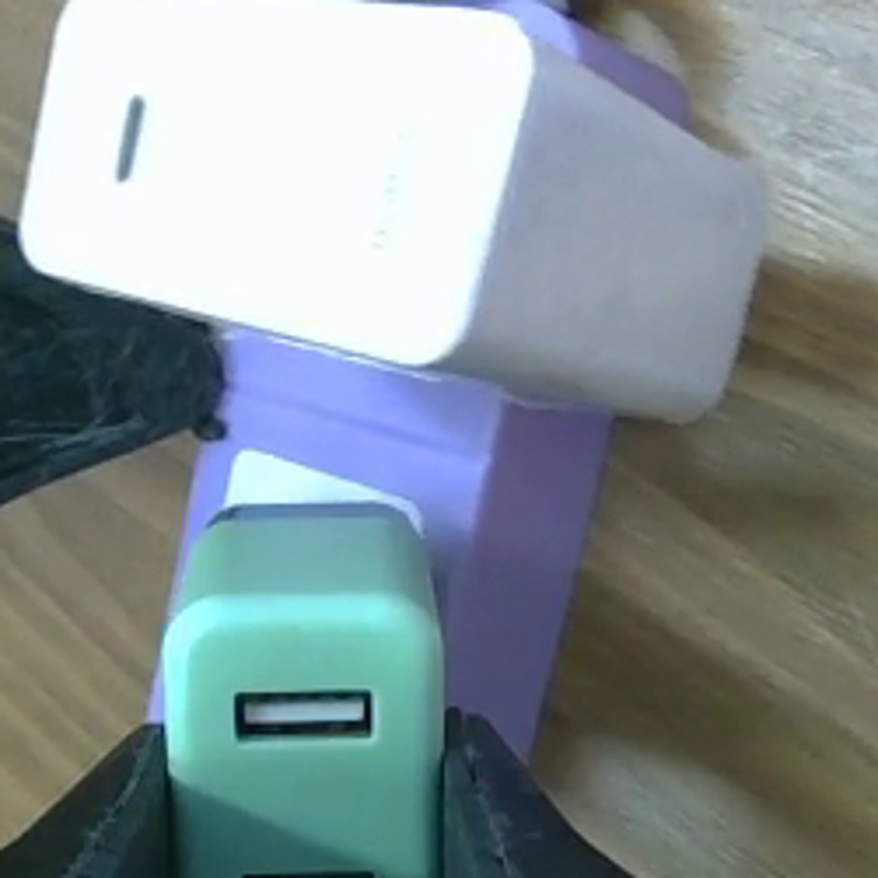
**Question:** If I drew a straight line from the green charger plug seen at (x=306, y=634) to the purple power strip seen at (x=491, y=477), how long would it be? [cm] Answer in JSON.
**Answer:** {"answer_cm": 5.8}

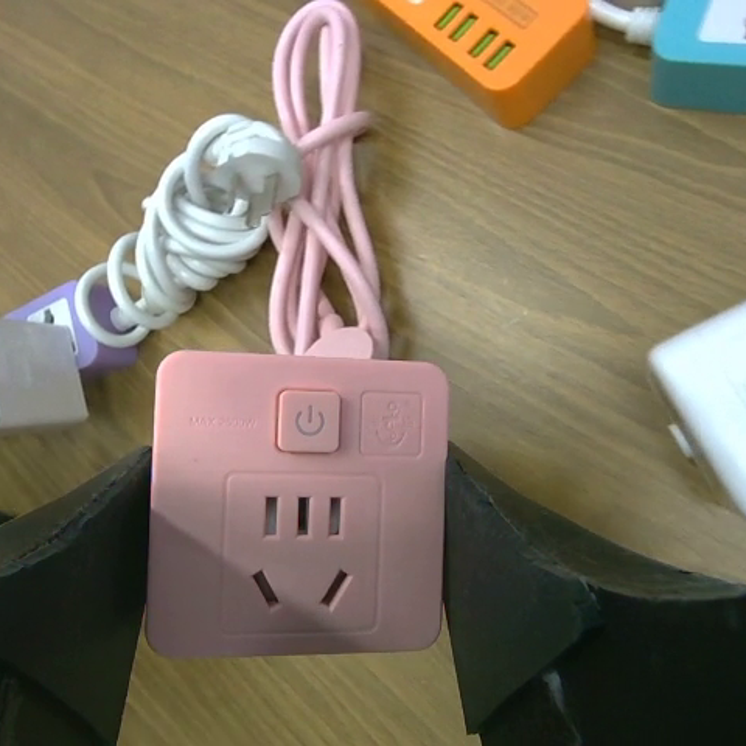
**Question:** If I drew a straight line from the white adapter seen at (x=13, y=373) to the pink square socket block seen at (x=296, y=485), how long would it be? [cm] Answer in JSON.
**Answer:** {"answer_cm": 23.2}

